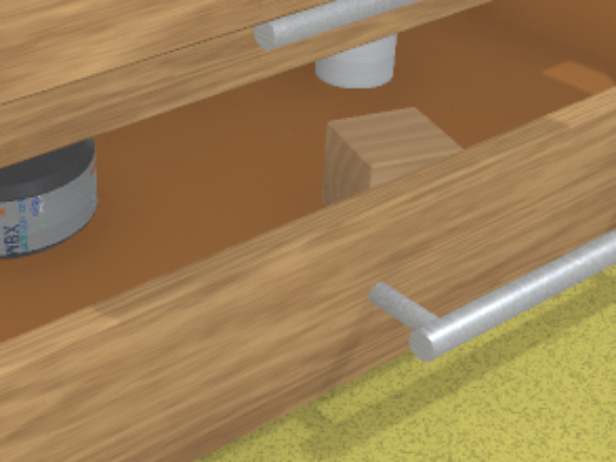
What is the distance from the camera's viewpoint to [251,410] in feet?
1.329

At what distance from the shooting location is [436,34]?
27.67 inches

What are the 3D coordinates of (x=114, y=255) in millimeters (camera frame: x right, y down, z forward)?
(-80, 10, 494)

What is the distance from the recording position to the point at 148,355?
0.358 meters

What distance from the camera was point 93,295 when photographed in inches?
18.47

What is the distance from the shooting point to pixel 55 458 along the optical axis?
35.0 cm

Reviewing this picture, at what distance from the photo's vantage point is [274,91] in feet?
2.073

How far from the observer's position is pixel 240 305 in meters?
0.377

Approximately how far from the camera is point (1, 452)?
333 mm

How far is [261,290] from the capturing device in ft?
1.250
